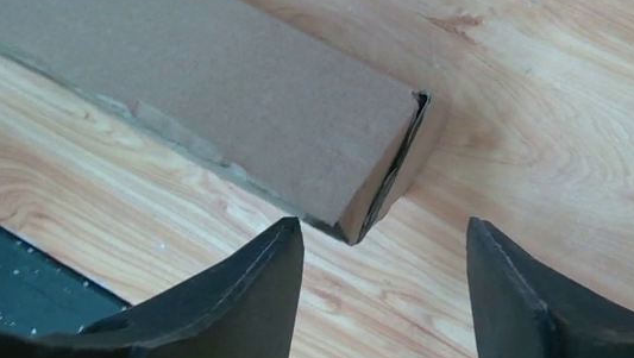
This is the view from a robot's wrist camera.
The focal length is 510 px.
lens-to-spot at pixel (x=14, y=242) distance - 0.305 m
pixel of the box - (x=158, y=68)
